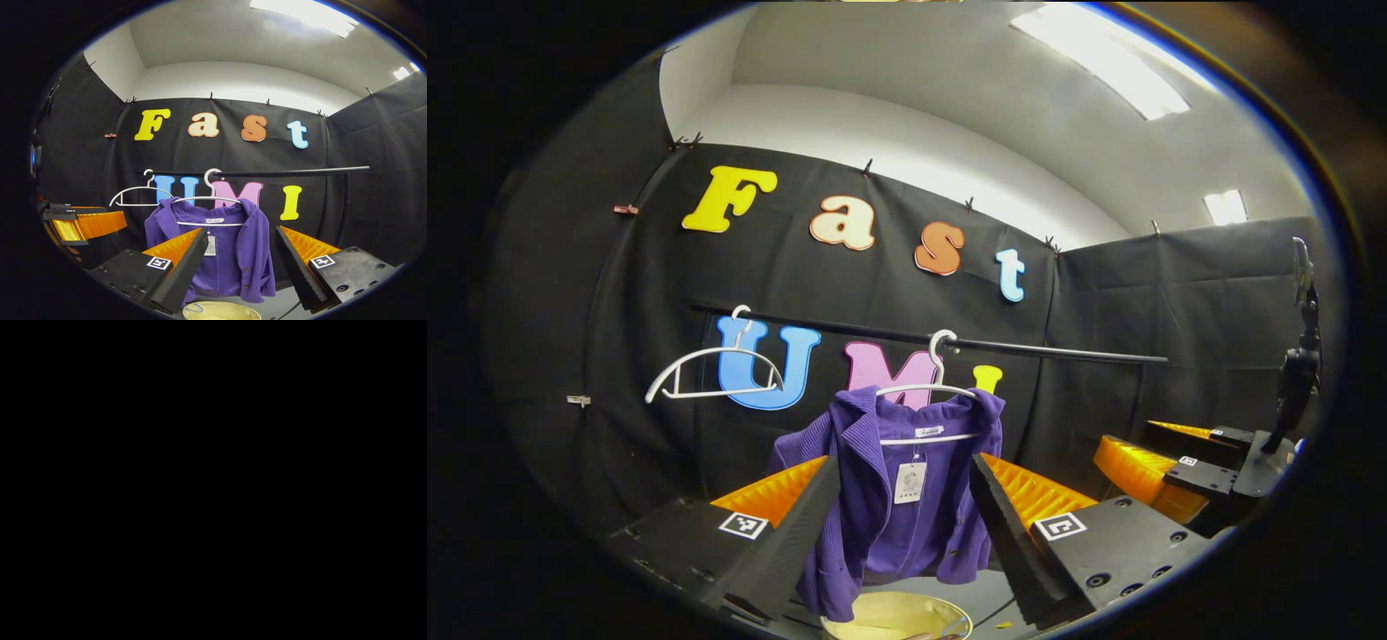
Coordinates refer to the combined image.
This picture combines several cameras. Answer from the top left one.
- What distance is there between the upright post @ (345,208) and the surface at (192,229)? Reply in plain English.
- distance from the upright post @ (345,208) to the surface at (192,229) is roughly 17 inches
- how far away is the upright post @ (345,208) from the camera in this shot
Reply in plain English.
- Judging by eye, the upright post @ (345,208) is 9 inches from the camera.
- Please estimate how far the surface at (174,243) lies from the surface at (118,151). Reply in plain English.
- The surface at (118,151) lies at a distance from the surface at (174,243) of about 45 inches.
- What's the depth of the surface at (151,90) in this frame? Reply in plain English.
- From where the picture was taken, the surface at (151,90) is about 60 inches away.
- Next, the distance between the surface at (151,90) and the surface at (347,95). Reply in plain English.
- As the crow flies, the surface at (151,90) to the surface at (347,95) is 143 inches.
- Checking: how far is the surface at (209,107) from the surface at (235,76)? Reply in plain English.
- In the real scene, the surface at (209,107) and the surface at (235,76) are separated by 41 inches, point to point.
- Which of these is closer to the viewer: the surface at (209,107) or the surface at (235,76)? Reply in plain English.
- In the depth comparison of the surface at (209,107) and the surface at (235,76), the closer one is the surface at (209,107).
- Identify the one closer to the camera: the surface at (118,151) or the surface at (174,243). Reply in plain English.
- Of the surface at (118,151) and the surface at (174,243), the shallower in depth is the surface at (174,243).
